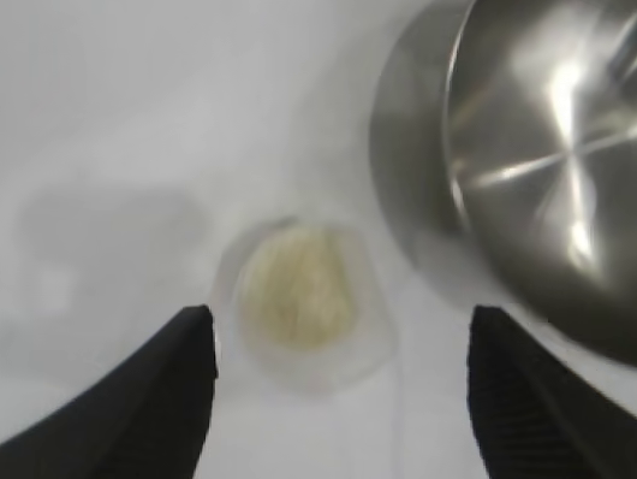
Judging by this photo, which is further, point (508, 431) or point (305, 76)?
point (305, 76)

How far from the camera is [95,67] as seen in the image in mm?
314

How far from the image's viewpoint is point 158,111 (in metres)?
0.318

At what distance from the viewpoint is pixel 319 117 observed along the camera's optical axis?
13.11 inches

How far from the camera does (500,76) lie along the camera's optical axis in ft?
1.135

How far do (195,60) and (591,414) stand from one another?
0.285 meters

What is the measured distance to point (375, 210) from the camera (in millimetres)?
337

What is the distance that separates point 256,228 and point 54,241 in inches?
3.83

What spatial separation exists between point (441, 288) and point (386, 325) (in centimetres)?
3.7

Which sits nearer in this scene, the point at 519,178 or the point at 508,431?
the point at 508,431

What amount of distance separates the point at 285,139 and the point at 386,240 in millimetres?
77

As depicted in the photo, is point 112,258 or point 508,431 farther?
point 112,258

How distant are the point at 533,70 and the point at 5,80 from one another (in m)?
0.279

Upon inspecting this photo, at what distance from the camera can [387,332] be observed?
336 millimetres

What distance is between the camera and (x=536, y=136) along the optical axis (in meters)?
0.351

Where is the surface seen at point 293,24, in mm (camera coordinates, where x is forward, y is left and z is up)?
(332, 13, 116)

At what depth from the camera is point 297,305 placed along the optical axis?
328mm

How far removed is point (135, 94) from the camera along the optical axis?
317 millimetres

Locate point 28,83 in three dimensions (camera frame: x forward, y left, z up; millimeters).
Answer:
(308, 142, 76)

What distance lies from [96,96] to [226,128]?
0.065 m

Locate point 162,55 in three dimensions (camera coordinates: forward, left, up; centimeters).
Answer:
(31.9, 8.0, 9.4)
